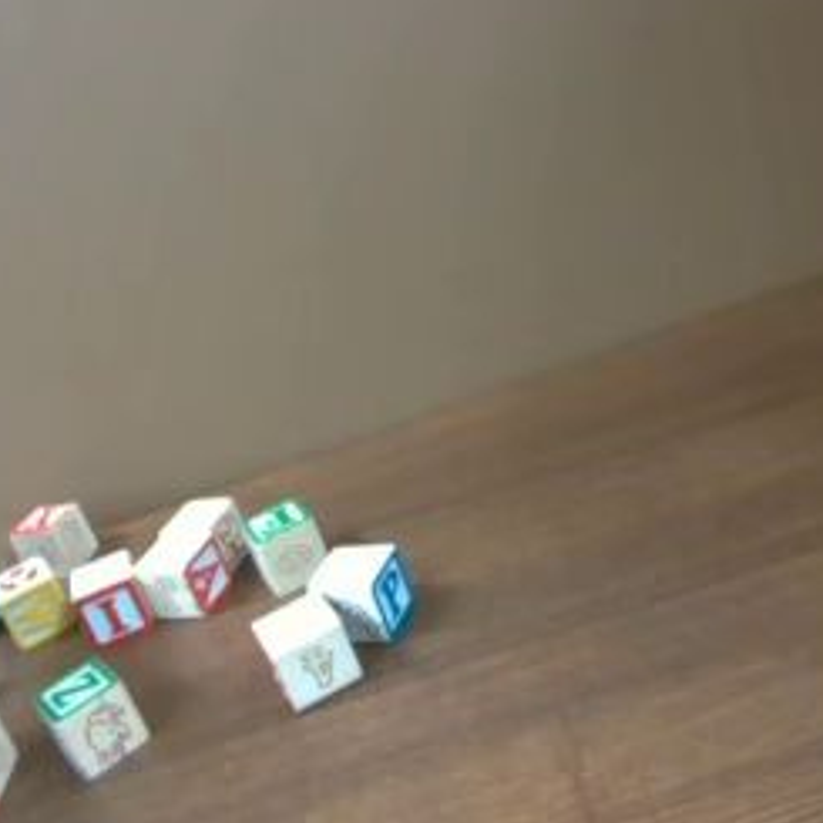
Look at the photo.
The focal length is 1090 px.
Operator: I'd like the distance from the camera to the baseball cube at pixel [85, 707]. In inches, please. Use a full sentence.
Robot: The depth of the baseball cube at pixel [85, 707] is 16.9in.
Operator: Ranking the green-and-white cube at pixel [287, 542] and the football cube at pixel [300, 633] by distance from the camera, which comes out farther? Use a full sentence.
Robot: Of the pair the green-and-white cube at pixel [287, 542] and the football cube at pixel [300, 633], the one farther out is the green-and-white cube.
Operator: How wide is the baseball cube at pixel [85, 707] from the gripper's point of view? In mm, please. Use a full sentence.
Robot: The true width of the baseball cube at pixel [85, 707] is 32mm.
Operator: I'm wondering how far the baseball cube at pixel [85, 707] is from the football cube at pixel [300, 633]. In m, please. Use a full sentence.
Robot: The distance of the football cube at pixel [300, 633] from the baseball cube at pixel [85, 707] is about 0.090m.
